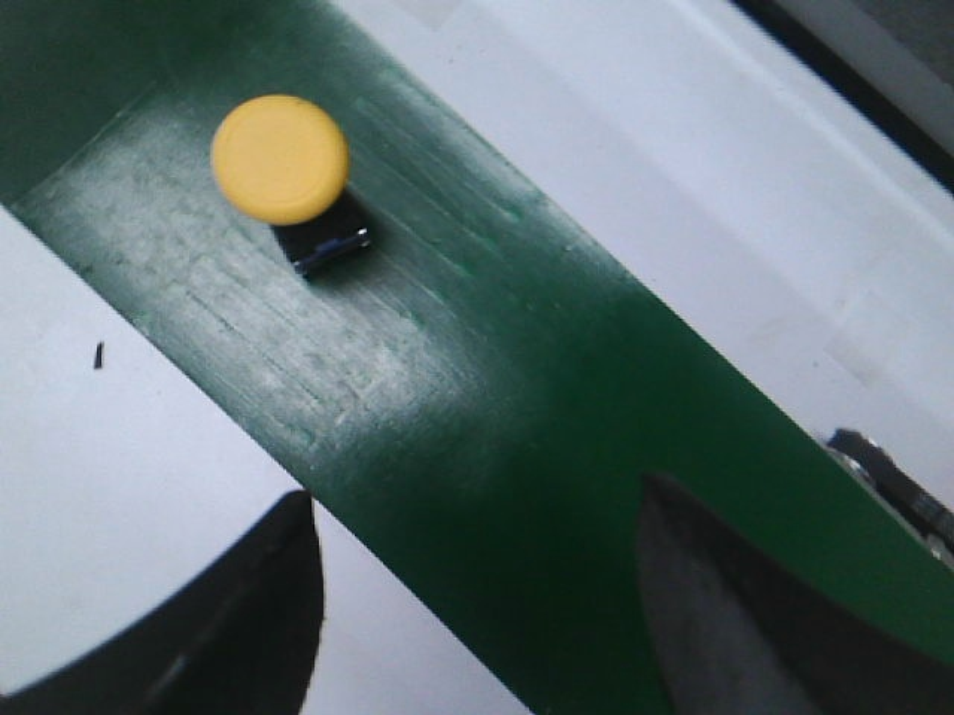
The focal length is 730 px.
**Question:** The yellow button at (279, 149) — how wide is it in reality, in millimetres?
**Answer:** ~34 millimetres.

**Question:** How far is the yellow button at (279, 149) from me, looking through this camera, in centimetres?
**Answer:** ~19.0 centimetres.

